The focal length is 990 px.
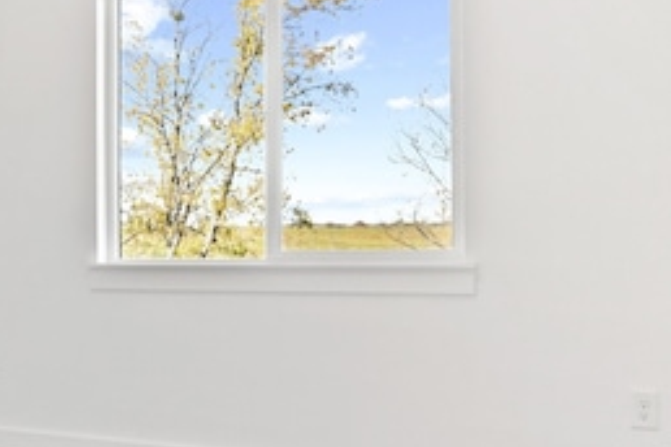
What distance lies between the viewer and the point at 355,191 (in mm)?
3641

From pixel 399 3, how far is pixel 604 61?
738 millimetres

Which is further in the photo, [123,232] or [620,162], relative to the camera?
[123,232]

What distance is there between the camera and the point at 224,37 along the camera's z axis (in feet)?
12.7

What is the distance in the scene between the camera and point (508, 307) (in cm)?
337

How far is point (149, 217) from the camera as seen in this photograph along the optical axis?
393 cm

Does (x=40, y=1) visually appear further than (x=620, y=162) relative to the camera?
Yes

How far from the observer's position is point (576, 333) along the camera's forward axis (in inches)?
130

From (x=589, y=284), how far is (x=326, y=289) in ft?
2.83

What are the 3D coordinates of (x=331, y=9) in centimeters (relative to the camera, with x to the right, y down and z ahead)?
(-2, -79, 369)

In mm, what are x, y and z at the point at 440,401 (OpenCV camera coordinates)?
(340, 596, 3428)

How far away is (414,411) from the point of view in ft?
11.3

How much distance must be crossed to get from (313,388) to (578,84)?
135cm

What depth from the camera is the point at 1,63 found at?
3.99m

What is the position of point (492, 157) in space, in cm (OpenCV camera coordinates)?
(51, -22, 340)

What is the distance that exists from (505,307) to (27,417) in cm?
195

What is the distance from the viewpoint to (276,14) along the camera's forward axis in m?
3.73

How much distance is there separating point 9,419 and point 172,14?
179cm

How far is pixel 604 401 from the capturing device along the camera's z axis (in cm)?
328

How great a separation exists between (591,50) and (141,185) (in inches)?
68.9
